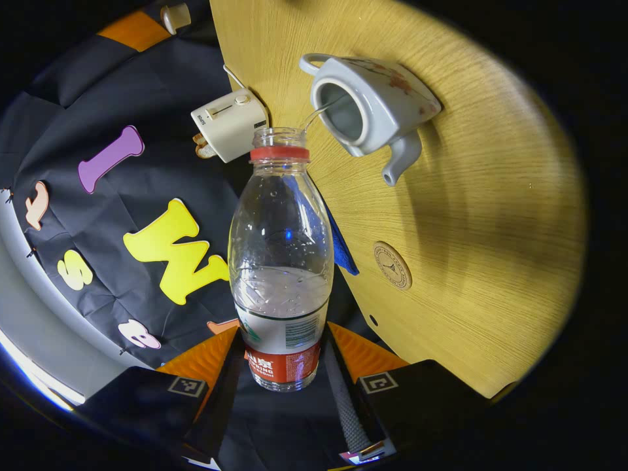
How far off is pixel (265, 309) from whoever took this picture? I need it in millimetres. A rough figure will do.
95 millimetres.
Can you estimate how far pixel (200, 121) is from pixel (318, 398)? I need it in millimetres. A rough figure will do.
1184 millimetres.
Check whether pixel (200, 121) lies at a greater depth than pixel (186, 264). Reply YES or NO.
NO.
Which is closest to the camera between pixel (118, 251) and pixel (426, 133)?
Pixel (426, 133).
Kindly provide the distance between pixel (118, 251) and pixel (265, 309). I need it in millimetres. A rough figure will do.
867 millimetres.
how far away is pixel (186, 264) from pixel (437, 169)
I need it in millimetres. A rough figure will do.
738 millimetres.
What depth would a depth sensor at the camera report for pixel (437, 169)? I need it in millimetres. A rough figure will do.
139 millimetres.
